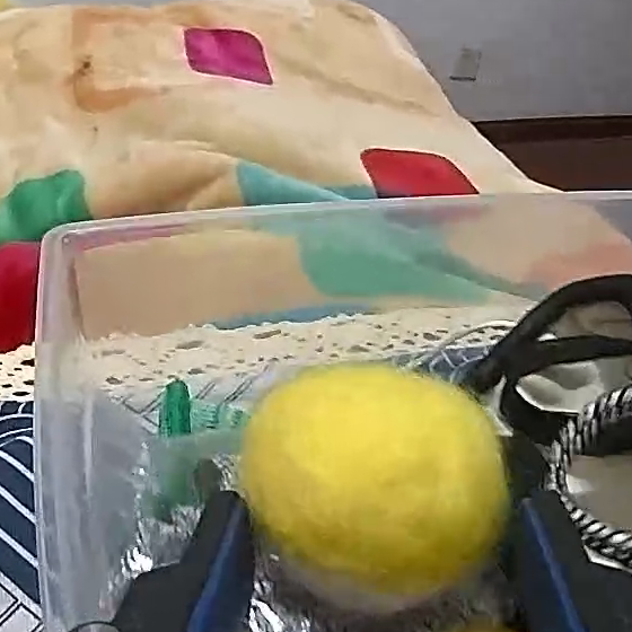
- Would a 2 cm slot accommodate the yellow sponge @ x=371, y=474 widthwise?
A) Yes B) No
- B
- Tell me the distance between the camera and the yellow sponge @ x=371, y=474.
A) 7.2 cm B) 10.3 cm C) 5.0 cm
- B
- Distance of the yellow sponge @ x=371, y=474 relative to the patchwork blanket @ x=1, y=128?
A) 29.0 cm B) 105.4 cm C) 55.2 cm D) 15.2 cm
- C
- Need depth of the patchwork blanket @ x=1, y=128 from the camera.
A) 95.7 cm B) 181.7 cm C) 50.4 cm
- C
